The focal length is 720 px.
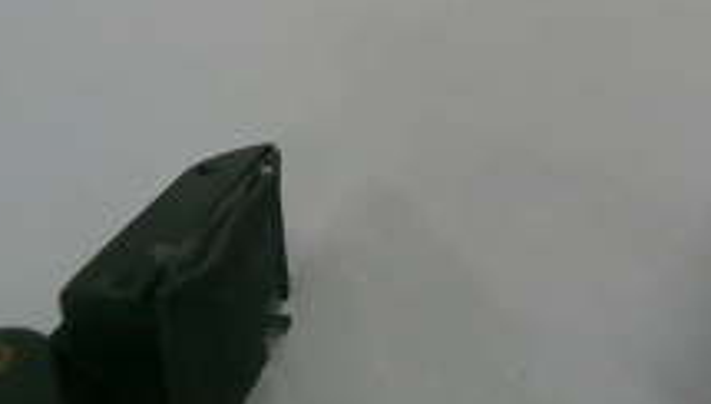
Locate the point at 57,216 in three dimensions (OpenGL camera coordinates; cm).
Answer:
(-4.5, -0.2, -12.2)

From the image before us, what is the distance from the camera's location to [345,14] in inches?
5.11

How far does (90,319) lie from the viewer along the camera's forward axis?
0.066 m

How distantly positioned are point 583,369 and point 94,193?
0.080 meters

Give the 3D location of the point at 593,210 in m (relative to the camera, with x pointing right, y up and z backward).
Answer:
(0.037, -0.001, -0.107)

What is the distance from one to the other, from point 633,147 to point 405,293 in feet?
0.142

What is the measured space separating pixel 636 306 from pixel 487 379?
24mm

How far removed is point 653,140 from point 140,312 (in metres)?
0.082

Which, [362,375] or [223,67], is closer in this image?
[362,375]

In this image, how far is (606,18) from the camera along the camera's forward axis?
0.398ft

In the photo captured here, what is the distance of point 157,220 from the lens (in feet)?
0.253

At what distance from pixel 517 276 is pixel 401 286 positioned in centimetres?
1.7

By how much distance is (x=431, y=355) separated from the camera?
0.335 ft

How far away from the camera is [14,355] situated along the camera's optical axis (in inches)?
2.70

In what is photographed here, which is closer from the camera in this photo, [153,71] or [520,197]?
[520,197]

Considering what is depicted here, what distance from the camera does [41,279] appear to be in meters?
0.117

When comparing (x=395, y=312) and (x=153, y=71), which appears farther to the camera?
(x=153, y=71)

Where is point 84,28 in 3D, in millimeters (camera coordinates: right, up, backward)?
(-48, 32, -137)

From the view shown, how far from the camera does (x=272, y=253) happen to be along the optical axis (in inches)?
3.57

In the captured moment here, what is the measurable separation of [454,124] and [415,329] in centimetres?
3.4

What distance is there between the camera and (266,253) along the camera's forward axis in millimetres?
89
